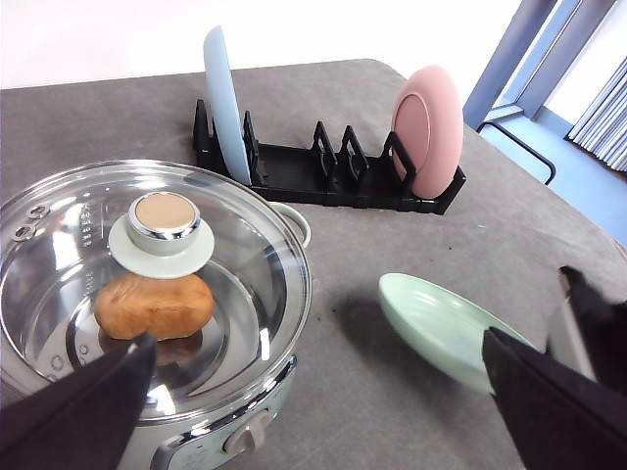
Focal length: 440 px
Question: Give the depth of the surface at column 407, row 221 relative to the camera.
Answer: 27.8 in

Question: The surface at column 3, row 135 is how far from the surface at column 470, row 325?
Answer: 24.5 in

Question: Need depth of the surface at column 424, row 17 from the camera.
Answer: 45.3 in

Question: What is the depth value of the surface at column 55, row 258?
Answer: 14.1 in

